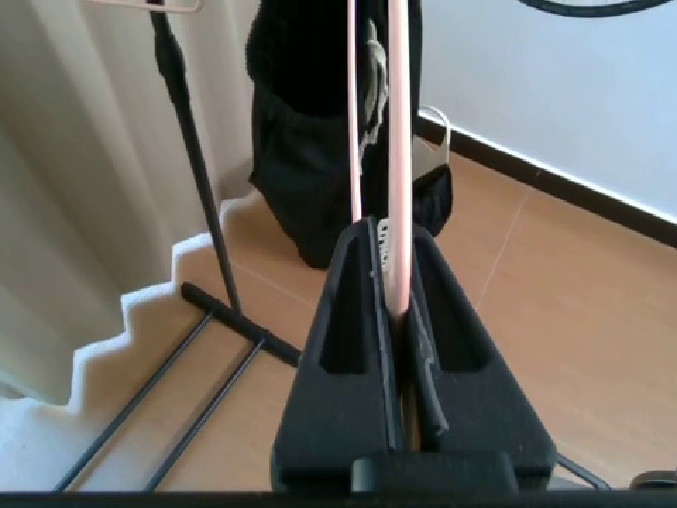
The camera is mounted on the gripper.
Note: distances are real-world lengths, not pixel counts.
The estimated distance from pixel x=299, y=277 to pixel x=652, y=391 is 0.97 meters.
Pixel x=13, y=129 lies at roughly 0.79 meters from the camera.
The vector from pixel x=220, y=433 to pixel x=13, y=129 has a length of 0.75 meters.
